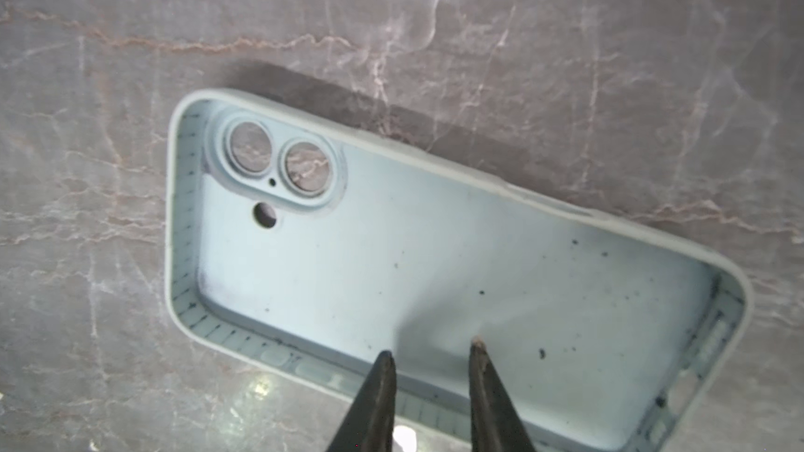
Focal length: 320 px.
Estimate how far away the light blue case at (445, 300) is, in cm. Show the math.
Real size ~ 16.3 cm
Edges: (166, 206), (707, 388)
Size in the image = sqrt((707 - 166)**2 + (388 - 206)**2) = 571 px
Distance = focal length * real size / size in the image = 320 * 16.3 / 571 = 9.1 cm
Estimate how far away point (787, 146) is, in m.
0.074
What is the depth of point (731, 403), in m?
0.090
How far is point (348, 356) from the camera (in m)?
0.103
